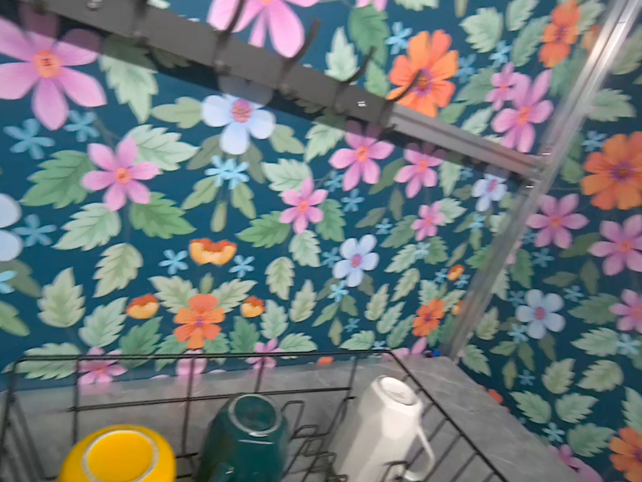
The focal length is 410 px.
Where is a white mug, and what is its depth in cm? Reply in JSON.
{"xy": [380, 428], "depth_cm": 44.1}
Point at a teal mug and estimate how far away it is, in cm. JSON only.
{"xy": [246, 441], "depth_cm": 33.5}
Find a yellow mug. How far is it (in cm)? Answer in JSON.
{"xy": [121, 464], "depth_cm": 30.1}
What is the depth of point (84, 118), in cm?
40.9
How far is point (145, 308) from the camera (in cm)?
53.8
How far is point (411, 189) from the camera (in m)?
0.670
